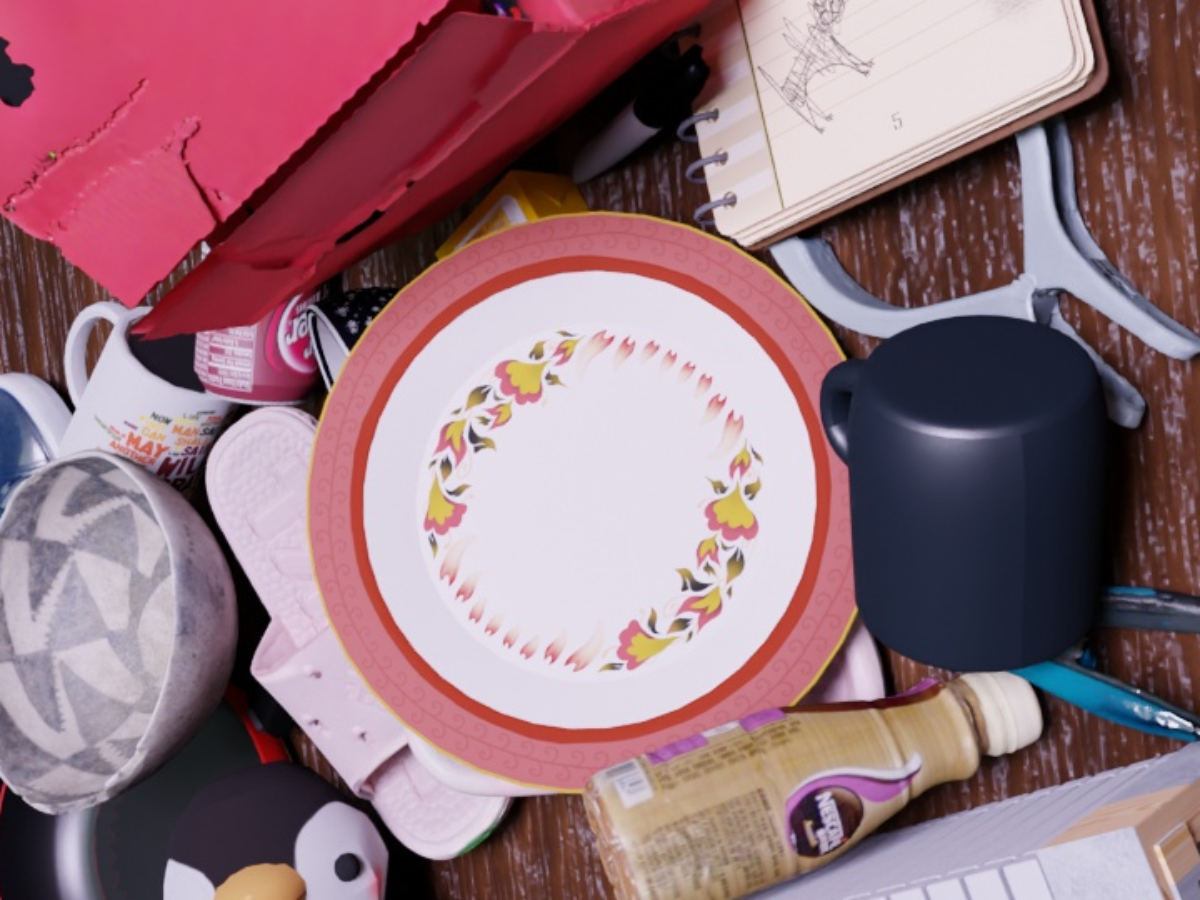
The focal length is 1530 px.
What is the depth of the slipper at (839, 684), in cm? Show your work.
Edges: (430, 776), (882, 669)
Real size across the line of sight ≈ 19.5 cm
Size in pixels = sqrt((882 - 430)^2 + (776 - 669)^2) = 464 px
Depth = focal length * real size / size in pixels = 1530 * 19.5 / 464 = 64.3 cm
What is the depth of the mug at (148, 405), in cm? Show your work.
Edges: (149, 307), (149, 470)
Real size across the line of sight ≈ 8.9 cm
Size in pixels = 470 - 307 = 163 px
Depth = focal length * real size / size in pixels = 1530 * 8.9 / 163 = 83.5 cm
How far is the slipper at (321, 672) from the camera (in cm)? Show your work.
Edges: (224, 431), (446, 860)
Real size across the line of sight ≈ 23.0 cm
Size in pixels = sqrt((446 - 224)^2 + (860 - 431)^2) = 483 px
Depth = focal length * real size / size in pixels = 1530 * 23.0 / 483 = 72.9 cm
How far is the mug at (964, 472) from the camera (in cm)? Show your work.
Edges: (964, 317), (964, 673)
Real size across the line of sight ≈ 12.3 cm
Size in pixels = 673 - 317 = 356 px
Depth = focal length * real size / size in pixels = 1530 * 12.3 / 356 = 52.9 cm
